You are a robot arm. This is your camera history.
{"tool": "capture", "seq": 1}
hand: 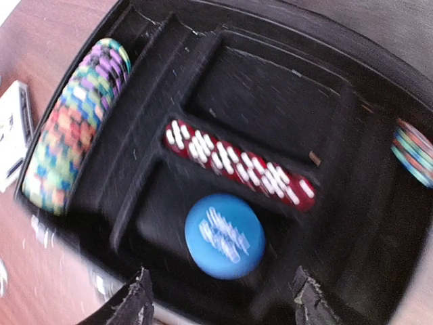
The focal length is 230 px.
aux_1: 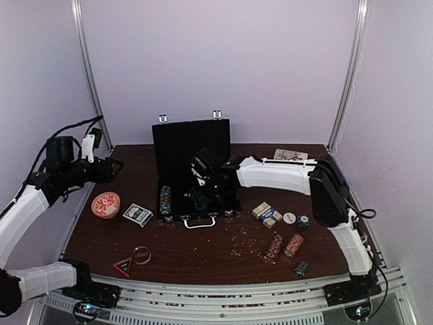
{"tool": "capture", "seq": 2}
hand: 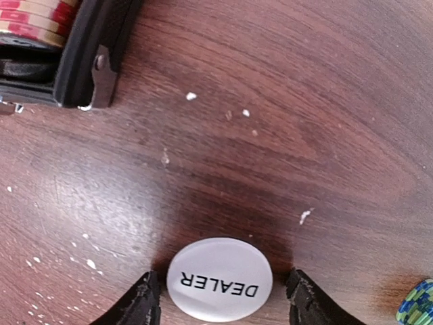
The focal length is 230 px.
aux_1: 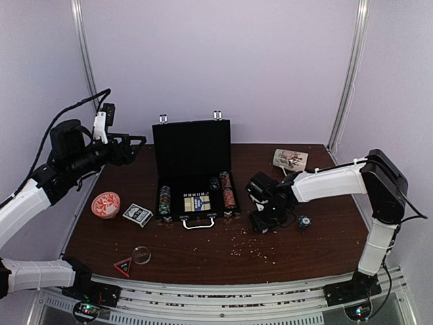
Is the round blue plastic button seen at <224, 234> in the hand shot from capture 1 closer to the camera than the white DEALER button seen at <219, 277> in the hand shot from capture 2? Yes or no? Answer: no
